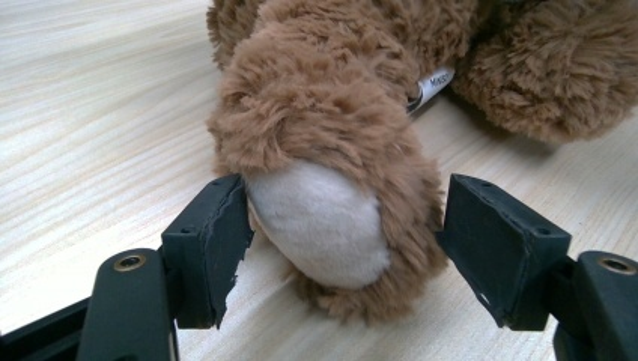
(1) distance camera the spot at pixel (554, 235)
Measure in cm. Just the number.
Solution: 6.5
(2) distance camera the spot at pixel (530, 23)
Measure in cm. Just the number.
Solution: 16.0
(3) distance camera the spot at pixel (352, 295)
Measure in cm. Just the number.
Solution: 9.7
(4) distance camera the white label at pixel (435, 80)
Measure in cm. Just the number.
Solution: 17.4
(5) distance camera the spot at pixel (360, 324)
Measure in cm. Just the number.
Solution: 10.8
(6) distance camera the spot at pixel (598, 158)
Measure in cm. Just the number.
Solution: 17.3
